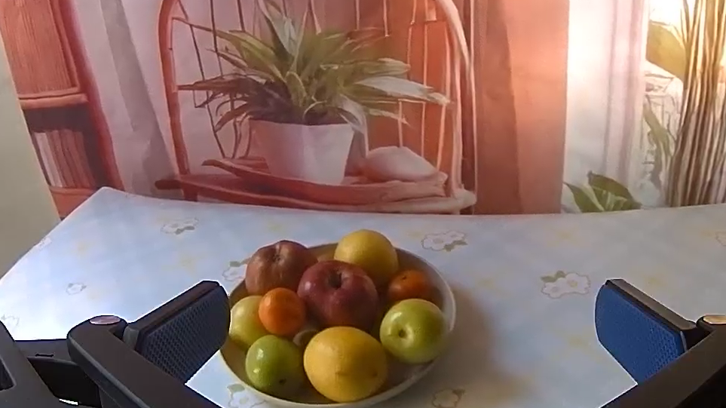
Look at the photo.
How wide do my fingers need to spread to hold the green apple at x=411, y=328, in millimeters?
=> roughly 46 millimetres
How far is the green apple at x=411, y=328 located from the orange at x=281, y=311, in millimeters?
=> roughly 94 millimetres
What's the z-distance of the green apple at x=411, y=328 from the camera, in millimeters?
=> roughly 371 millimetres
What depth does the camera see the orange at x=281, y=311 at, in millimeters?
=> roughly 385 millimetres
